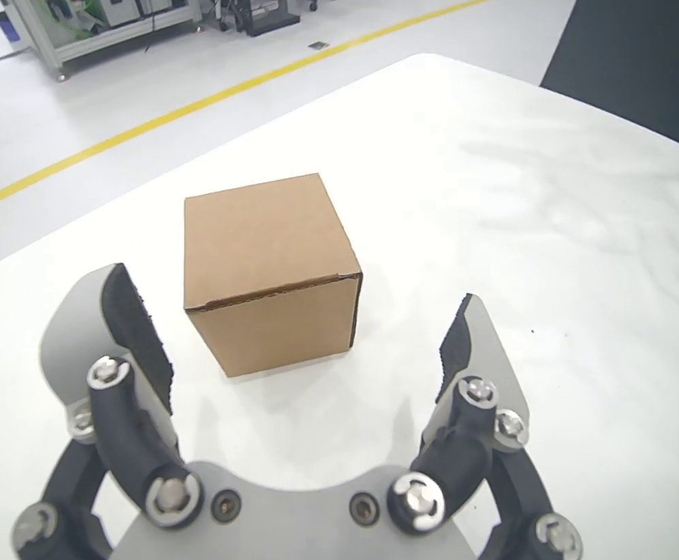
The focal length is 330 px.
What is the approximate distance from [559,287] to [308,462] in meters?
0.21

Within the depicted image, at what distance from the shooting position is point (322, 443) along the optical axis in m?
0.18

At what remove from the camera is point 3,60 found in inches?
92.00

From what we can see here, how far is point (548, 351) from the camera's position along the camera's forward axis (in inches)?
8.64

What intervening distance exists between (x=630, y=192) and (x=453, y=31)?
9.189 feet

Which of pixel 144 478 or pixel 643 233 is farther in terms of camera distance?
pixel 643 233

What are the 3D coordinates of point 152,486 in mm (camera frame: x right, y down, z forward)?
(-34, 38, 55)

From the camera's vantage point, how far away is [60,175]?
134.0 cm

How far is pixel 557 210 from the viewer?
0.987 feet

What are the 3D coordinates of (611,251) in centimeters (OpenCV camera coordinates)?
(21.3, -2.3, 27.3)

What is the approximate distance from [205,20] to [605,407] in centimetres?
367.2

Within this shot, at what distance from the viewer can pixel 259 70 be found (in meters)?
2.01

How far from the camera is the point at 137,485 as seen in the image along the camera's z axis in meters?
0.06

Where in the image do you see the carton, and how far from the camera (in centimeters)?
[267, 274], 14.5 centimeters

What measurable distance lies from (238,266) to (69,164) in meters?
1.86

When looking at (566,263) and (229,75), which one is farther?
(229,75)

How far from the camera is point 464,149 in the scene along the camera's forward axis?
35.6 centimetres

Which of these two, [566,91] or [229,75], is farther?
[229,75]
